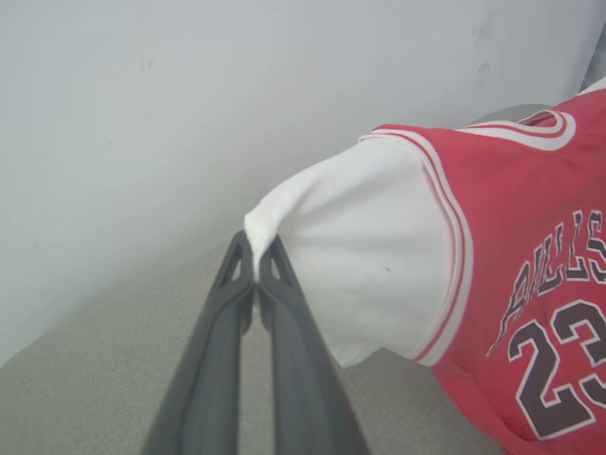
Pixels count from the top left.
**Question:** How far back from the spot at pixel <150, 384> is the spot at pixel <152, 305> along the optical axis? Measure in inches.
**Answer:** 3.4 inches.

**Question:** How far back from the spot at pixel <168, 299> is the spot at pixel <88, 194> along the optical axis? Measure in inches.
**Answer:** 3.0 inches.

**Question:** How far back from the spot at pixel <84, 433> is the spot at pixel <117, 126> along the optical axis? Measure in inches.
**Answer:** 6.4 inches.

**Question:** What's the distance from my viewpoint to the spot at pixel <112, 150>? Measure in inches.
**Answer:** 18.5 inches.

